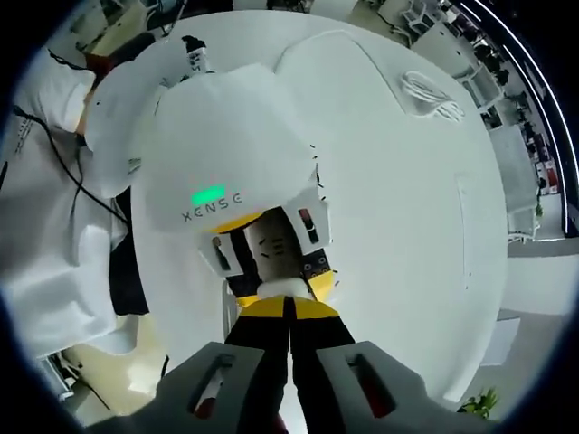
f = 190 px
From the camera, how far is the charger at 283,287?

129 mm.

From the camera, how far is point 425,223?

261 mm.

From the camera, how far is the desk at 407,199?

255 mm.

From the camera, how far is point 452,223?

283 mm.

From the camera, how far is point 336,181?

229 mm.

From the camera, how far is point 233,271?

133 mm.

